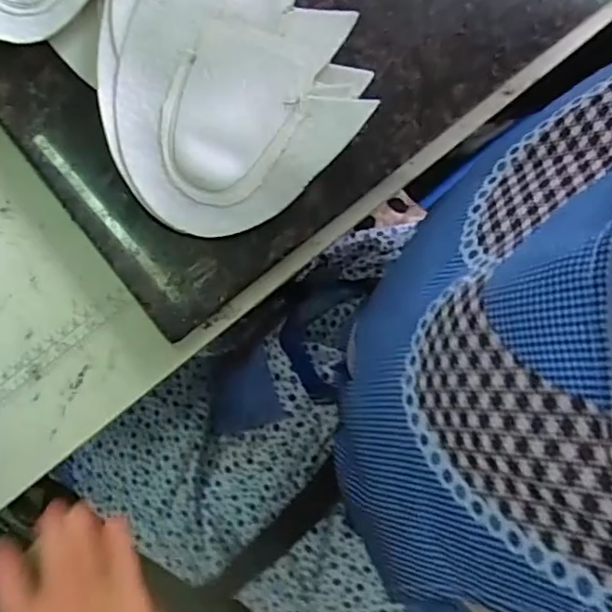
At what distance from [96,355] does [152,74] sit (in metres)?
0.202

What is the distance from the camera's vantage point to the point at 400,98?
0.446 m

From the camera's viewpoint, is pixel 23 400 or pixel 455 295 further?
pixel 23 400

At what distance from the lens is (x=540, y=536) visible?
22.8cm

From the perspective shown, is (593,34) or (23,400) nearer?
(23,400)

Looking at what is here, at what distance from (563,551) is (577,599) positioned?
13 millimetres

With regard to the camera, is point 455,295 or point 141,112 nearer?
point 455,295

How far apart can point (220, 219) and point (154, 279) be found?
0.062 metres

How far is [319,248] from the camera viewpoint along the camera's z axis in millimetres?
444

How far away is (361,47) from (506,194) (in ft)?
0.666

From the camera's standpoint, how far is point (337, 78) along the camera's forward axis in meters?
0.413

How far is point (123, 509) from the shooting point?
56.1 centimetres

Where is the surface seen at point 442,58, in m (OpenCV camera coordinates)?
(0.099, -0.190, 0.455)

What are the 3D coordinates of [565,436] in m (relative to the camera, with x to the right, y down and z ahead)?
(0.082, 0.041, 0.222)

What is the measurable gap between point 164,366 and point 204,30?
0.794 ft

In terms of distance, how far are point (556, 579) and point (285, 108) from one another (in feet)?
1.013

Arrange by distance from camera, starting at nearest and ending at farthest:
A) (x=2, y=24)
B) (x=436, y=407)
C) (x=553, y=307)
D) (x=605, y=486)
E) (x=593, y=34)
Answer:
(x=605, y=486) < (x=553, y=307) < (x=436, y=407) < (x=2, y=24) < (x=593, y=34)

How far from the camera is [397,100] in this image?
1.461 feet

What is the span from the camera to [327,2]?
1.457 feet

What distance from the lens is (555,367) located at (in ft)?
0.752

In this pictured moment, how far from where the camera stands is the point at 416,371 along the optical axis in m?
0.284

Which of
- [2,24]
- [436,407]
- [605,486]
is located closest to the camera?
[605,486]

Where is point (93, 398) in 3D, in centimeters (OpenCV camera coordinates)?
(-15.0, 6.3, 39.9)
